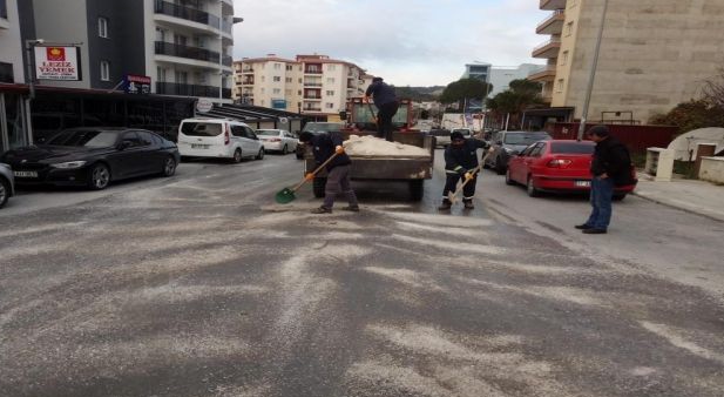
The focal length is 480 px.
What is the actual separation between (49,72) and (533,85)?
46.5 metres

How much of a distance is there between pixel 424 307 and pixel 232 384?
6.10ft

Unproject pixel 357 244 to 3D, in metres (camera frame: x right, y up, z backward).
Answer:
(-0.06, -0.60, -6.17)

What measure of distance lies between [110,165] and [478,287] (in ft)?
30.3

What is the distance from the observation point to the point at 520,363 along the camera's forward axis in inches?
128

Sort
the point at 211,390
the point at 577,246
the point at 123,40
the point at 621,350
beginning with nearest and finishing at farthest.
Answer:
the point at 211,390 < the point at 621,350 < the point at 577,246 < the point at 123,40

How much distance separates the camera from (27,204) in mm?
8488

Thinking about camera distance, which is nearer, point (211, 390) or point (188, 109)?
point (211, 390)

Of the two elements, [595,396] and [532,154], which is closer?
[595,396]

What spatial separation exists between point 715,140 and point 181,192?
63.5 ft

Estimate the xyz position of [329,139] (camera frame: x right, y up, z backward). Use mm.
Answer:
(-581, 1045, -8403)

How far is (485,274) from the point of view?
5.20 meters

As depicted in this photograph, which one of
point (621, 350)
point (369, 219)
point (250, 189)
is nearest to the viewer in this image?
point (621, 350)

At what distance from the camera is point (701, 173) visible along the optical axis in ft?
51.8

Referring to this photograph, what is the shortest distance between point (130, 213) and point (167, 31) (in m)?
32.7

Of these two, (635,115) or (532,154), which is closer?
(532,154)

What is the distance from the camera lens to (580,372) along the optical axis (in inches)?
125

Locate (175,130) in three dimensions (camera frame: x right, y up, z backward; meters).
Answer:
(-8.71, 3.15, -22.17)

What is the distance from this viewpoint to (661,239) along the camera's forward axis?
7352 mm

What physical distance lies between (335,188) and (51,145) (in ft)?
22.9

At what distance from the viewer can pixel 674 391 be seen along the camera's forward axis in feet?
9.68

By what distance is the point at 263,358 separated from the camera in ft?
10.6

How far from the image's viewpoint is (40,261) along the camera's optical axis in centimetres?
521
